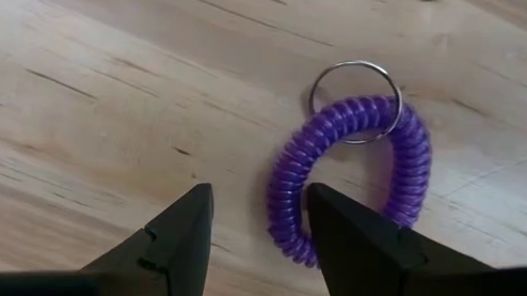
Prompt: For the next grasp on the purple spring keychain located at x=357, y=114, shift left or shift right?
1. left
2. right
Response: 2. right

